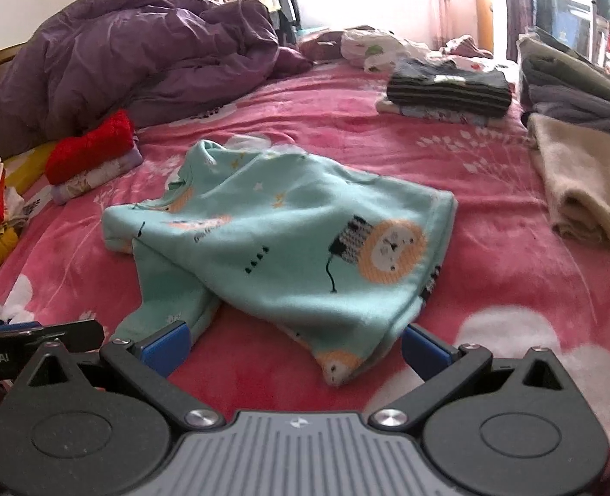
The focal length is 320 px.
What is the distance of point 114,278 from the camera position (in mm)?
329

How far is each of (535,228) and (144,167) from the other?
23.64 inches

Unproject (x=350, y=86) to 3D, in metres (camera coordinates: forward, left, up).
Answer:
(0.655, -0.104, 0.363)

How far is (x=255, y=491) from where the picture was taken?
1.52 inches

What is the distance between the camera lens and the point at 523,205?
293mm

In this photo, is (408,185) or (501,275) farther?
(408,185)

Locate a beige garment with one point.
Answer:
[593,182]

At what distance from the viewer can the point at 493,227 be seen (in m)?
0.282

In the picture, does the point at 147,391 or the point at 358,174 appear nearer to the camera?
the point at 147,391

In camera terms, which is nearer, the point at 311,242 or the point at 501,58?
the point at 311,242

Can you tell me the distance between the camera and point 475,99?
39.8 centimetres

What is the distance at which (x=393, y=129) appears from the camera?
45.0 centimetres

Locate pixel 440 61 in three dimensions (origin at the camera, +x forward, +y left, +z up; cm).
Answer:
(51.7, -27.0, 36.7)

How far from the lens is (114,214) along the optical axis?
329mm

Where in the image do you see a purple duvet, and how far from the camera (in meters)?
[127,60], 0.622 meters

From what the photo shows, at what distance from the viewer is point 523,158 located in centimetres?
35.3

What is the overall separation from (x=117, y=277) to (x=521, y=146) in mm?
566

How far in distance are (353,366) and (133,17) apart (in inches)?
38.88

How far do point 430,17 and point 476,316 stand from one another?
3.545m
